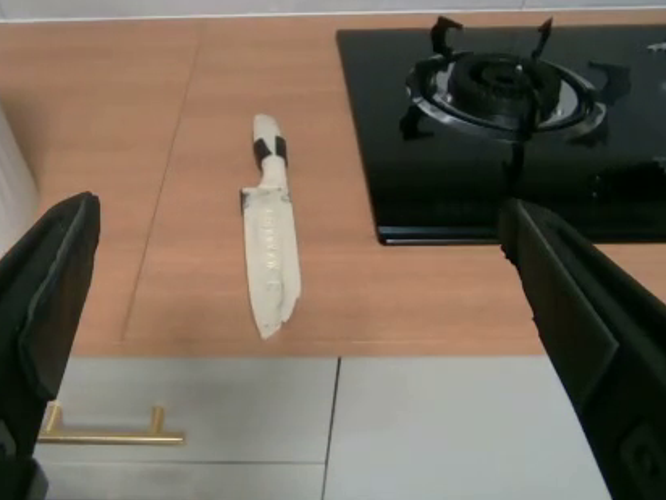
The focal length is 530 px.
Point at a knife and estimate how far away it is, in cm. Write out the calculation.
Pixel: (272, 251)
Edges: (245, 228), (293, 223)
Size in the image = sqrt((293 - 245)**2 + (228 - 223)**2) = 48 px
Actual size ~ 4.0 cm
Distance from the camera = focal length * actual size / size in the image = 530 * 4.0 / 48 = 44.2 cm
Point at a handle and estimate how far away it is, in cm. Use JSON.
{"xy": [167, 436], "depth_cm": 45.8}
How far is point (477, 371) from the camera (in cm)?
42.1
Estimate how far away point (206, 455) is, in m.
0.537
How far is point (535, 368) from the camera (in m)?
0.417
